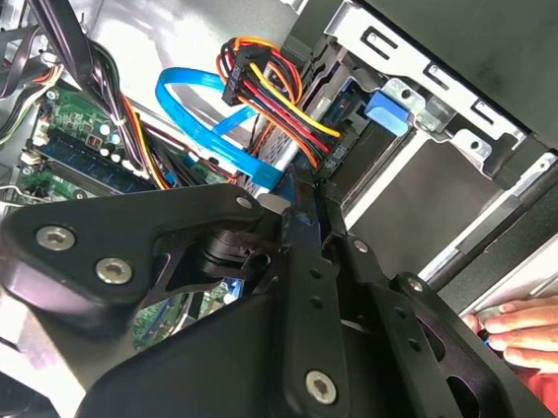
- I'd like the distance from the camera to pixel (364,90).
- about 150 millimeters
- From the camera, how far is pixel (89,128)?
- about 302 millimeters
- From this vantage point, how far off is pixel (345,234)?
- about 133 millimeters
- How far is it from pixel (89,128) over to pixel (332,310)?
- about 281 millimeters
